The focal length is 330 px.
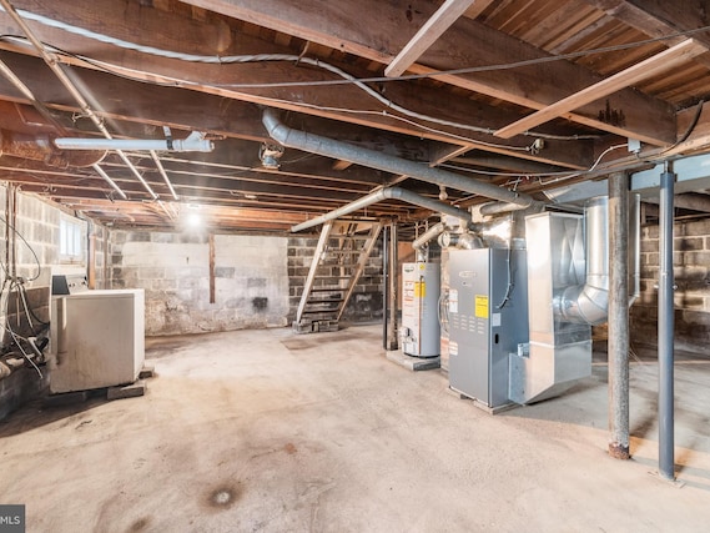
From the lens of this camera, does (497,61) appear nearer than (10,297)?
Yes

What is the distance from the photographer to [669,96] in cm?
194

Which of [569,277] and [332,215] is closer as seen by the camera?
[569,277]

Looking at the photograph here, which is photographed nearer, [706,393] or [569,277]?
[569,277]

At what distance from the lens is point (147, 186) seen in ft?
9.43

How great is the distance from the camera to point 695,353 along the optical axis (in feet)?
16.7

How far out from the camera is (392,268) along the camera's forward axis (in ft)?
16.2

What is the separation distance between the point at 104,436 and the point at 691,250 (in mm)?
7563

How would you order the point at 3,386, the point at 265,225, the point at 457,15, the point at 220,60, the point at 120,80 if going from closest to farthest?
the point at 457,15 → the point at 220,60 → the point at 120,80 → the point at 3,386 → the point at 265,225

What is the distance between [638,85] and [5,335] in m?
4.89

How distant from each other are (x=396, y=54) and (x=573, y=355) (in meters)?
2.86

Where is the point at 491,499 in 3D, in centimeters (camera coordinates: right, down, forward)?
(73, 126, 183)

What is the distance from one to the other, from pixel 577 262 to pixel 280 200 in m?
3.06

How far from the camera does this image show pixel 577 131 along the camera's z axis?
2317mm

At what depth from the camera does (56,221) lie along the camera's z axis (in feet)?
12.3

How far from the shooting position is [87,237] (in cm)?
466

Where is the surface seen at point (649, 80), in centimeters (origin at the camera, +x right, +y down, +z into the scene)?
(149, -95, 176)

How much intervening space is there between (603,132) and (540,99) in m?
1.20

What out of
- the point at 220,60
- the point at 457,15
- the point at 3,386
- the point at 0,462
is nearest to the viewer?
the point at 457,15

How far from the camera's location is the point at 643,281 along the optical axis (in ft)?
18.7

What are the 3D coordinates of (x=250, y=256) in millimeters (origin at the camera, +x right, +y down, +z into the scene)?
(-2080, -197, 6373)

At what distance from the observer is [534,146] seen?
215 centimetres

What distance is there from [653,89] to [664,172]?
57 centimetres
